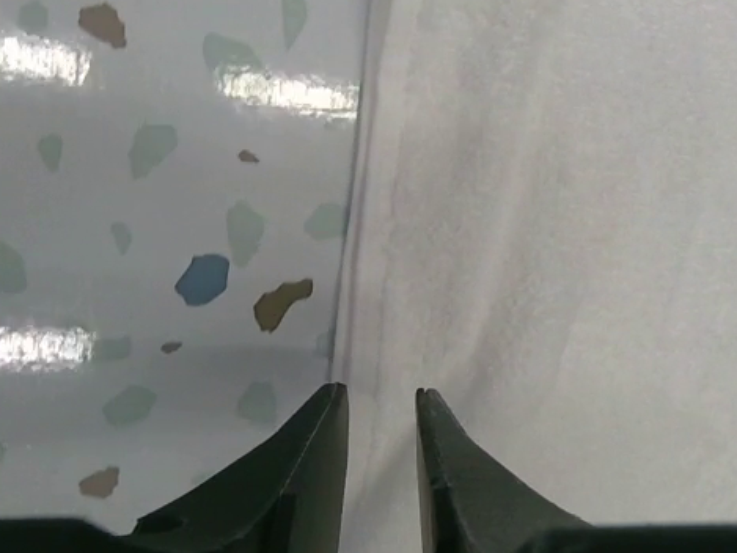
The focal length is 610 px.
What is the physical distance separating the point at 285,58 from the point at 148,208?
0.052 m

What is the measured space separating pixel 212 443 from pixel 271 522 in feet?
0.358

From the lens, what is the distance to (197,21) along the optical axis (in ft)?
0.512

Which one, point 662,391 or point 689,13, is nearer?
point 689,13

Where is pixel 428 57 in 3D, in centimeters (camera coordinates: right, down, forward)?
(1.7, -6.1, 17.3)

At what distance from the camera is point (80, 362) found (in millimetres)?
165

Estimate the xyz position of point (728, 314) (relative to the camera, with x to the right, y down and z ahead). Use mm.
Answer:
(135, 14, 218)

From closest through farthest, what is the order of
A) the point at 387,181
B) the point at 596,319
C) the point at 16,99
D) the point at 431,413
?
the point at 431,413 < the point at 16,99 < the point at 387,181 < the point at 596,319

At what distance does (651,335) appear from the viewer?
0.210 meters

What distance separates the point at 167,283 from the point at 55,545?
135 millimetres

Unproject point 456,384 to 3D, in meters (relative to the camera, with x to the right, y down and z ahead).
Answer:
(0.028, 0.034, 0.193)

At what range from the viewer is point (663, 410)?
218 mm

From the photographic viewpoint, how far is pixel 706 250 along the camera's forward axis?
0.211 metres

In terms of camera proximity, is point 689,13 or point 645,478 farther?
point 645,478

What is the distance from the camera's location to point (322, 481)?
0.378ft

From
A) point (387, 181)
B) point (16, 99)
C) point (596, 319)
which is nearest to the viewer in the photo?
point (16, 99)

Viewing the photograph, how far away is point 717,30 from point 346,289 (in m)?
0.150

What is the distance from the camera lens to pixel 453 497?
0.265 ft

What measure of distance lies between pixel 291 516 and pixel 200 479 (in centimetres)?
10.6

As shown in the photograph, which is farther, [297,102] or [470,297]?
[470,297]

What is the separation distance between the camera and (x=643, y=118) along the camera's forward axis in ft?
0.640

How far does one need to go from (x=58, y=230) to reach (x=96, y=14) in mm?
52

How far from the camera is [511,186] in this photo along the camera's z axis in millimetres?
186
